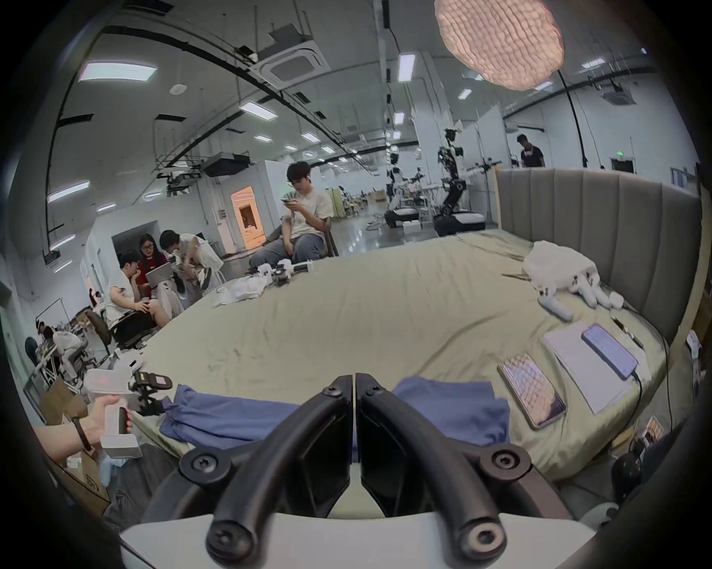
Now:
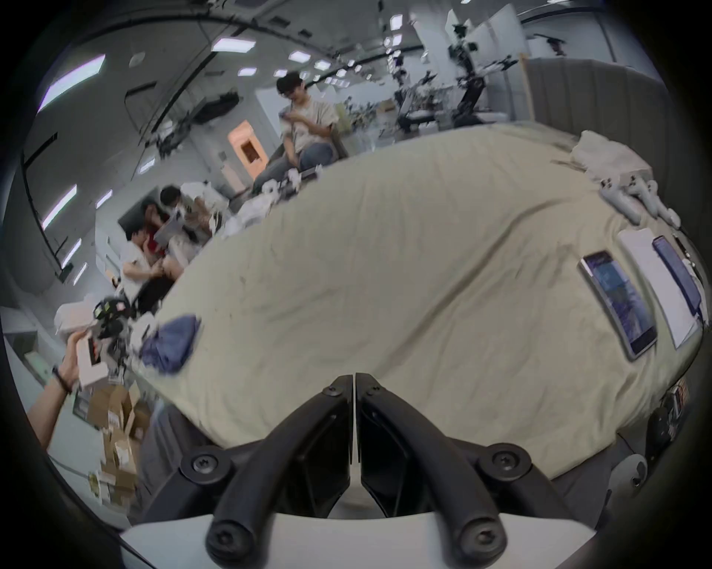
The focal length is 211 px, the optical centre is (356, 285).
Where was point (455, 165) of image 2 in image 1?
[421, 281]
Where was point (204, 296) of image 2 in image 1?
[196, 355]
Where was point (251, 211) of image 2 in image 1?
[245, 289]
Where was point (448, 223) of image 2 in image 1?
[403, 336]
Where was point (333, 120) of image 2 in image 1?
[328, 215]
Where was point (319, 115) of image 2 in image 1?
[318, 207]
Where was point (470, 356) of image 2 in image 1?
hidden
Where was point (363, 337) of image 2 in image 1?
hidden
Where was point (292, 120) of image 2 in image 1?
[293, 208]
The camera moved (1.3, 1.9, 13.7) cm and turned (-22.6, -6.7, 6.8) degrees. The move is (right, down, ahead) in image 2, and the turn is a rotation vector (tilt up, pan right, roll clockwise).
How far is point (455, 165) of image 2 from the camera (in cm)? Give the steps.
Same point in image 1: (421, 281)
Lens distortion: too large to triangulate
Estimated depth ≈ 46.3 cm
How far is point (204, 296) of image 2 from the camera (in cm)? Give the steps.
Same point in image 1: (196, 355)
Lens distortion: too large to triangulate
Estimated depth ≈ 53.4 cm
